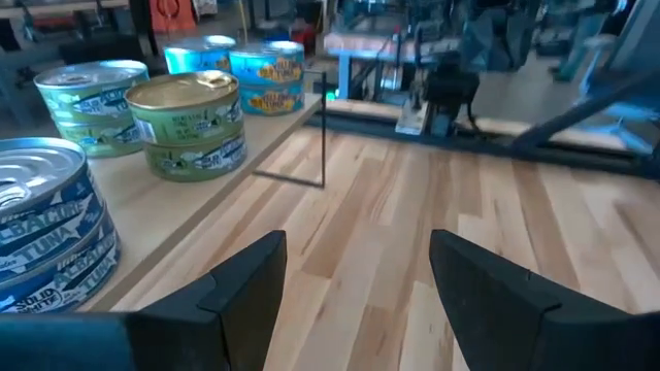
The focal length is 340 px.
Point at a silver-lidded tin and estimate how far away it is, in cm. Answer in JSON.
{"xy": [52, 200], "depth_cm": 14.3}
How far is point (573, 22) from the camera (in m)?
0.380
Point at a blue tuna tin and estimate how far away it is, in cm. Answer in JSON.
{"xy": [196, 55], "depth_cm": 36.8}
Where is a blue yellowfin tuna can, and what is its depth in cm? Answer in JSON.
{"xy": [278, 99], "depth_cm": 37.1}
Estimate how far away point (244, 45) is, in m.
0.385
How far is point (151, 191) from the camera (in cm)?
25.4
